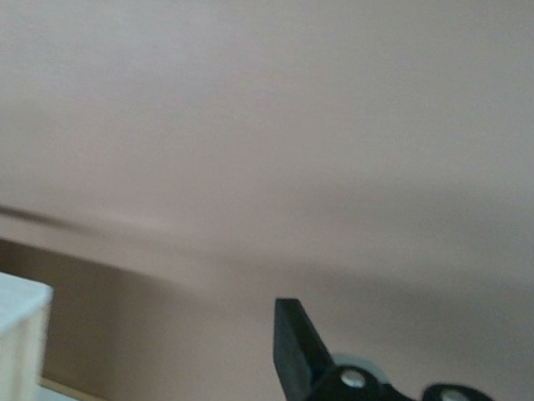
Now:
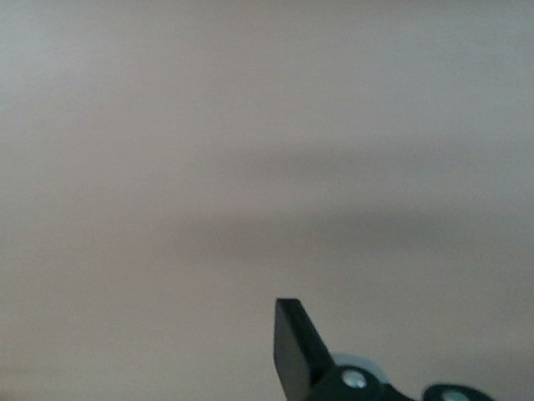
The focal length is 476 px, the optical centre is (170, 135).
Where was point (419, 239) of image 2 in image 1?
out of view
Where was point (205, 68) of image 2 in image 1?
[531, 53]
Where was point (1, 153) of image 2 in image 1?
[207, 130]
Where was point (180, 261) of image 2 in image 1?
[428, 327]
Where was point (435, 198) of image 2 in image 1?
out of view
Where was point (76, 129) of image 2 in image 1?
[313, 114]
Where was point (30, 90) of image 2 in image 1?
[260, 52]
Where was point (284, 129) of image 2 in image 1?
out of view
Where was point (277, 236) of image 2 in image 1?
out of view
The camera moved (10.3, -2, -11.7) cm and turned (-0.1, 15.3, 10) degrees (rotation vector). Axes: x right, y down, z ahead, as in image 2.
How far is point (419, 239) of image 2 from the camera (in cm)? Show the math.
Same point in image 1: out of view, so can't triangulate
Depth ≈ 50.1 cm
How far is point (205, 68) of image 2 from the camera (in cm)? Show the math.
Same point in image 1: (531, 53)
Lens distortion: small
Corrected for the turn = (531, 53) rotated by (0.1, -15.3, -10) degrees = (346, 21)
Disparity in x = 346 - 205 = 141 px
Pixels from centre = 346 - 170 = 176 px
Depth = (focal length * move right - pixels from centre * move ahead) / disparity = (476 * 10.3 - 176 * (-11.7)) / 141 = (4902.8 - (-2059.2)) / 141 = 6962 / 141 = 49.4 cm
